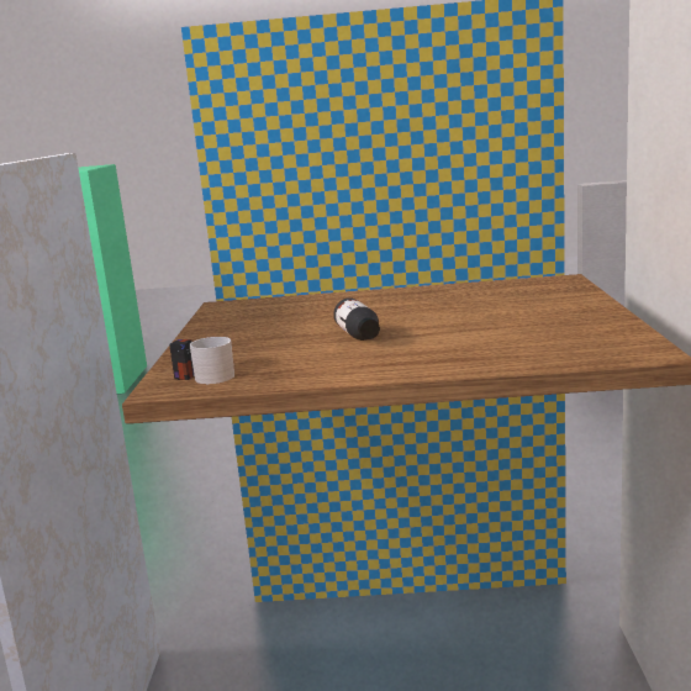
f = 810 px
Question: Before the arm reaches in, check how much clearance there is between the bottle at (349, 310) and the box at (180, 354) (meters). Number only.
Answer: 0.236

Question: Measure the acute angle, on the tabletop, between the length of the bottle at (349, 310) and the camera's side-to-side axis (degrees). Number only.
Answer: 74

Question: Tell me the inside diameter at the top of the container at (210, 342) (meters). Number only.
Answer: 0.052

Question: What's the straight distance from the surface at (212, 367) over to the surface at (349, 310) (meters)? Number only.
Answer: 0.249

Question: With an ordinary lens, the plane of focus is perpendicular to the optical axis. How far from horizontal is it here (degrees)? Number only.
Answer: 74

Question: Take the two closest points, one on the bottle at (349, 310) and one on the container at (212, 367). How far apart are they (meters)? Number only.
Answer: 0.192

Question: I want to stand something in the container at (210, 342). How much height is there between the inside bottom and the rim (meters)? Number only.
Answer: 0.047

